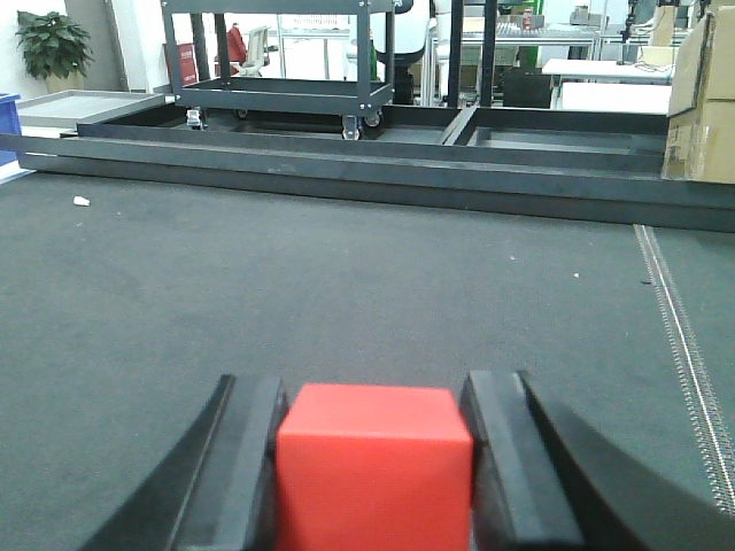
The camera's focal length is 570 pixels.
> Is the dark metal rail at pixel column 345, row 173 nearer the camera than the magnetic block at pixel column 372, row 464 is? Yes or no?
no
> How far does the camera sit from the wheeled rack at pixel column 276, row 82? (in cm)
approximately 206.1 centimetres
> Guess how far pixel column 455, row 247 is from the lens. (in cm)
approximately 88.7 centimetres
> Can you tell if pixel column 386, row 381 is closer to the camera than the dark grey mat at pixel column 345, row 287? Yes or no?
yes
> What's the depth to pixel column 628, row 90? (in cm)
approximately 220.3 centimetres
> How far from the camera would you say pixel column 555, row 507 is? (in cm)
approximately 7.8 centimetres
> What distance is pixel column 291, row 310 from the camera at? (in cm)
approximately 72.9 centimetres
